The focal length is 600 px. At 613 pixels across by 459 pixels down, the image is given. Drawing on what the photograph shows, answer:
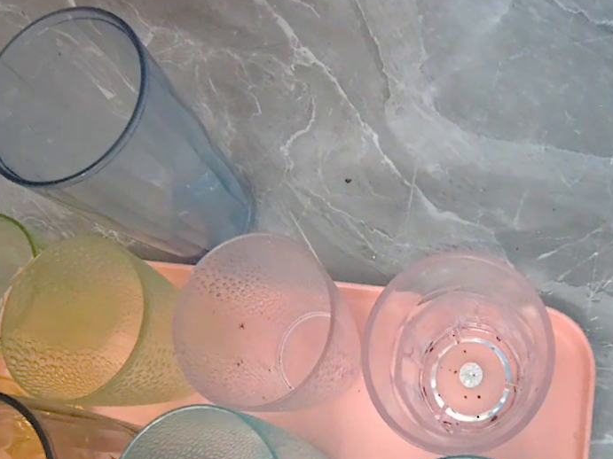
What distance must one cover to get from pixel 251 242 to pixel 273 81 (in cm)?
18.5

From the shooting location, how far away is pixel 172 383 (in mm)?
310

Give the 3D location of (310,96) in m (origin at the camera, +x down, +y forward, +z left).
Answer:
(-0.082, 0.429, -0.007)

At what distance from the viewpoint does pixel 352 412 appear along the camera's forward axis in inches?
13.44

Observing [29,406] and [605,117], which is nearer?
[29,406]

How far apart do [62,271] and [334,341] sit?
0.461 ft

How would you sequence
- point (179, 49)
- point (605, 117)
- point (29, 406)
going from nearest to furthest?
point (29, 406)
point (605, 117)
point (179, 49)

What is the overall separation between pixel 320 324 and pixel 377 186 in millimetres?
148

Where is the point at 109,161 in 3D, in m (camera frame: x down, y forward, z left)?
(-0.024, 0.279, 0.080)

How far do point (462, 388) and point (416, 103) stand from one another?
17.9cm

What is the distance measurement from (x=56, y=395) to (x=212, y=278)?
0.089 m

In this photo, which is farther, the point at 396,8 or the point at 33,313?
the point at 396,8

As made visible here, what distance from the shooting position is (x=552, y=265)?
13.16 inches

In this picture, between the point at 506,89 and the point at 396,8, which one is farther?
the point at 396,8

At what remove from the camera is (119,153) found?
0.280 meters

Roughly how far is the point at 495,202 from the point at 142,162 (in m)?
0.199

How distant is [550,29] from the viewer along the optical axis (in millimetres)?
387

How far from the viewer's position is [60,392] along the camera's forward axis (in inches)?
11.62

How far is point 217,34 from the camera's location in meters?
0.472

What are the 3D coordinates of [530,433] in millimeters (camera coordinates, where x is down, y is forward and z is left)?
(104, 303, -124)

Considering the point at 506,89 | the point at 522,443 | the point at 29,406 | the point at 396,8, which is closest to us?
the point at 29,406

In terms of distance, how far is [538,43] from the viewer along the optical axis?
0.386 meters

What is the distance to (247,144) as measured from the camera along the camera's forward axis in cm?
43.3
